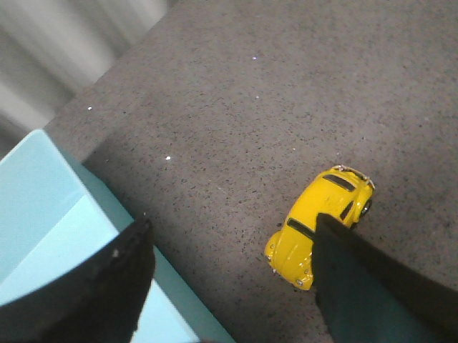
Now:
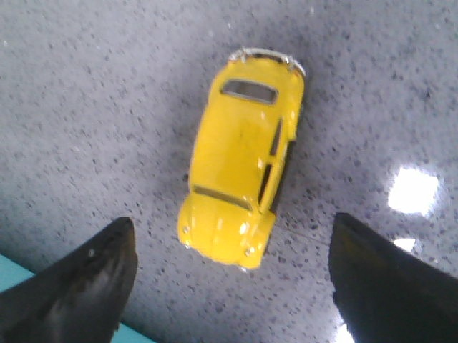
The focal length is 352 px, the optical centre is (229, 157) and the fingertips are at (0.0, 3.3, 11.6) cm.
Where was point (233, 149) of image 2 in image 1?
[320, 205]
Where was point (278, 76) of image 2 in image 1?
[358, 182]
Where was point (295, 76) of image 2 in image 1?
[368, 186]
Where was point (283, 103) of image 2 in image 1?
[357, 194]
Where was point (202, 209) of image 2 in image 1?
[288, 235]
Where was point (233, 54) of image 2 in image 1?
[335, 166]
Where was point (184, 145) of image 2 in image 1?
[285, 206]
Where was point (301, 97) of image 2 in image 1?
[368, 198]
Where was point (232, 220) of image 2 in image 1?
[304, 248]
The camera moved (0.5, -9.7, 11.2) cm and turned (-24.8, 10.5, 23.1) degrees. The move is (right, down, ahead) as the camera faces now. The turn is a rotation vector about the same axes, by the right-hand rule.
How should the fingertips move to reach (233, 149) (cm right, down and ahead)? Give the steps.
In image 1: (320, 205)
Lens distortion: small
Corrected for the turn = (320, 205) rotated by (24.8, -10.5, -23.1) degrees = (238, 26)
Shift in y = 26 - 149 = -123 px
Pixels from centre = 26 - 157 = -131 px
Depth = (focal length * move down - pixels from centre * move ahead) / shift = (352 * (-9.7) - (-131) * 11.2) / (-123) = (-3414.4 - (-1467.2)) / (-123) = -1947.2 / (-123) = 15.8 cm
Right of the camera = (x - centre x) * depth / focal length = (233 - 229) * 15.8 / 352 = 0.2 cm
Down from the camera = (y - centre y) * depth / focal length = (149 - 157) * 15.8 / 352 = -0.4 cm
Offset = (right, down, depth) - fingertips = (0.2, -0.4, 15.8) - (0.0, 3.3, 11.6) = (0.2, -3.7, 4.2) cm
Would closing now pinch that exact spot? no
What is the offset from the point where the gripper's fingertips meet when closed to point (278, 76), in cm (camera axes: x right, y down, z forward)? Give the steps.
In image 1: (358, 182)
Lens distortion: small
Corrected for the turn = (358, 182) rotated by (24.8, -10.5, -23.1) degrees = (266, -14)
Shift in y = -14 - 76 = -90 px
Pixels from centre = -14 - 157 = -171 px
Depth = (focal length * move down - pixels from centre * move ahead) / shift = (352 * (-9.7) - (-171) * 11.2) / (-90) = (-3414.4 - (-1915.2)) / (-90) = -1499.2 / (-90) = 16.7 cm
Right of the camera = (x - centre x) * depth / focal length = (278 - 229) * 16.7 / 352 = 2.3 cm
Down from the camera = (y - centre y) * depth / focal length = (76 - 157) * 16.7 / 352 = -3.8 cm
Offset = (right, down, depth) - fingertips = (2.3, -3.8, 16.7) - (0.0, 3.3, 11.6) = (2.3, -7.1, 5.1) cm
Would closing now pinch that exact spot? no
